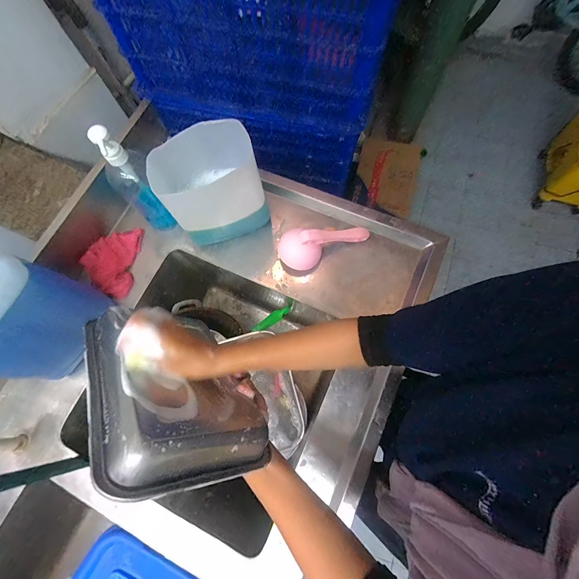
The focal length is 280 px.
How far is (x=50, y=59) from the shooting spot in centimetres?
70.2

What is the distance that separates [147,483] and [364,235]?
1.813 feet

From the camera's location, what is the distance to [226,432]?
12.80 inches

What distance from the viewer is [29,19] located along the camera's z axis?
64.5 cm

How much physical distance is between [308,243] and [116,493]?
18.52 inches

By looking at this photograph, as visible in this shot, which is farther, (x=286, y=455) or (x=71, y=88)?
(x=71, y=88)

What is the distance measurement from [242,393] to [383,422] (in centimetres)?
29.5

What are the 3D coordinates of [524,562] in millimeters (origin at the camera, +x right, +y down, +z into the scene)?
(144, 167, 175)

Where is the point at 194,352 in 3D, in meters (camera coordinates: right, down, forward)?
(-0.119, 0.079, 0.358)

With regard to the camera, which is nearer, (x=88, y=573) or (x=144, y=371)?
(x=144, y=371)

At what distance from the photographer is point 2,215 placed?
2.179ft

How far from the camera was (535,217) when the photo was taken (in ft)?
1.759

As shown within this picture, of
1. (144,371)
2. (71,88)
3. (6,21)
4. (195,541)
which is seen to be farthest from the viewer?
(71,88)

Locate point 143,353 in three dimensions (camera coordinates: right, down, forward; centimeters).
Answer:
(-17.7, 7.7, 34.6)

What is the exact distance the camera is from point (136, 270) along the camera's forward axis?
649 mm

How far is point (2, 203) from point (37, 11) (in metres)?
0.445

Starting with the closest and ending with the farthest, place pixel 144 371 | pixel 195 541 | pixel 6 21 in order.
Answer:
pixel 144 371 < pixel 195 541 < pixel 6 21

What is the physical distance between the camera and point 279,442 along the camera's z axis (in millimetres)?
676

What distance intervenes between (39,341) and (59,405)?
0.155 meters

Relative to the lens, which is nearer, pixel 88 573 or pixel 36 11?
pixel 88 573

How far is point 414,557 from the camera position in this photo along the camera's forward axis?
27.9 cm

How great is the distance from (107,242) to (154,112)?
0.356 m

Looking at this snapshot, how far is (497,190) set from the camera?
0.499 meters
